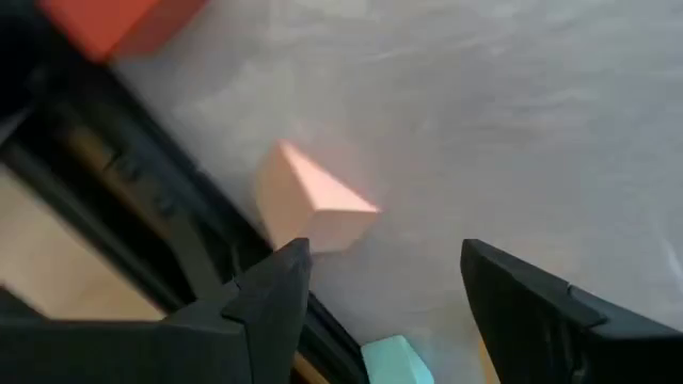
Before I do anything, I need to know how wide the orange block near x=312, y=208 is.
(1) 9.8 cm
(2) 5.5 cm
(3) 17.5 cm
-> (2) 5.5 cm
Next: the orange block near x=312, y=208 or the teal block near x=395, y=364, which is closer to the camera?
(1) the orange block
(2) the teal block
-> (1) the orange block
